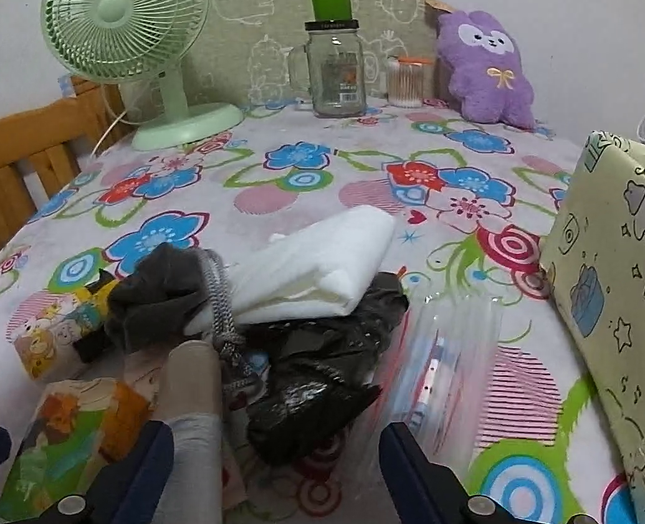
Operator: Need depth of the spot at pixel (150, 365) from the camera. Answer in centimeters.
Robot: It's about 16.0 cm away.
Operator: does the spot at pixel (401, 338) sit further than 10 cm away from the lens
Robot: Yes
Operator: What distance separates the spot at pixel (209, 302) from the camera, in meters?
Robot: Around 0.150 m.
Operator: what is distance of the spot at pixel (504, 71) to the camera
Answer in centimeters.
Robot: Close to 46.8 cm.
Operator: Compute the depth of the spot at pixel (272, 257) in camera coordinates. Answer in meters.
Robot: It's roughly 0.155 m from the lens.
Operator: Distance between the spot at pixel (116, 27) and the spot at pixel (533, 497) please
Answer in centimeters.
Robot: ~53.4 cm
